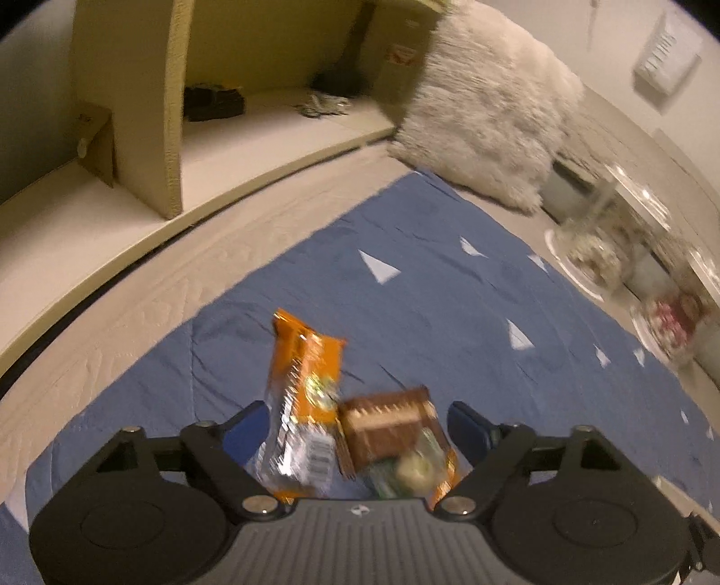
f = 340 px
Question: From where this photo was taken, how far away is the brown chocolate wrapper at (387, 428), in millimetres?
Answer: 229

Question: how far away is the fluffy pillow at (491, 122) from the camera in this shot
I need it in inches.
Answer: 18

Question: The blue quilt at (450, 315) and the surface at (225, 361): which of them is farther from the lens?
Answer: blue quilt at (450, 315)

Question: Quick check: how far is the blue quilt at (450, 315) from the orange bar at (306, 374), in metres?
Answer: 0.18

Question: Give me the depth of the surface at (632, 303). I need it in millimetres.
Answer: 626

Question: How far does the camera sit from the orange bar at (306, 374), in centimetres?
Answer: 21

